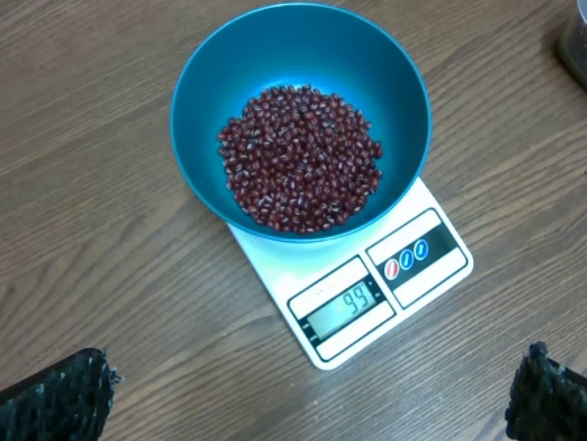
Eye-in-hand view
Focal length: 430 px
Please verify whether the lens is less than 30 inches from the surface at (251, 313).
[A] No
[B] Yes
B
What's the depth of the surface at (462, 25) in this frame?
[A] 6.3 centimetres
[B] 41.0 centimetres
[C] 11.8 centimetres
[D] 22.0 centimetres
B
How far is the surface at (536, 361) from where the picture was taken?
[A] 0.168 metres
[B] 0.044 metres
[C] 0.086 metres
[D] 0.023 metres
C
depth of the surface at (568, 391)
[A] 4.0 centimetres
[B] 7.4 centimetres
B
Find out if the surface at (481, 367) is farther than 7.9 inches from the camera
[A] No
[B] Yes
B
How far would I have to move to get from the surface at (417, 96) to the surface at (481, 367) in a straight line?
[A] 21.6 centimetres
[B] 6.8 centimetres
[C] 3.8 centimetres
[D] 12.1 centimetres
A
